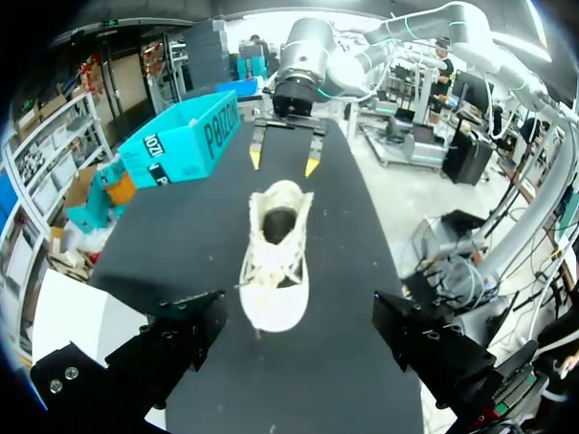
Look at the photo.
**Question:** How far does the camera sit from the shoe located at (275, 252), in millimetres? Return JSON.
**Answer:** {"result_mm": 245}

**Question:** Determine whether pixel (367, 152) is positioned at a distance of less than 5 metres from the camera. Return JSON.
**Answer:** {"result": true}

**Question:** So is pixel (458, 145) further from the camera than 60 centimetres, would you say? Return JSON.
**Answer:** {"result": true}

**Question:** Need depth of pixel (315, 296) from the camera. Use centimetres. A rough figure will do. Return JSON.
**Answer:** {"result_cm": 28}

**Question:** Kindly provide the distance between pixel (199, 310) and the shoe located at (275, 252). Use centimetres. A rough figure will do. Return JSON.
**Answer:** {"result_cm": 17}

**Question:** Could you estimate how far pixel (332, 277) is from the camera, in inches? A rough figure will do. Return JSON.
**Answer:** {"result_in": 12}

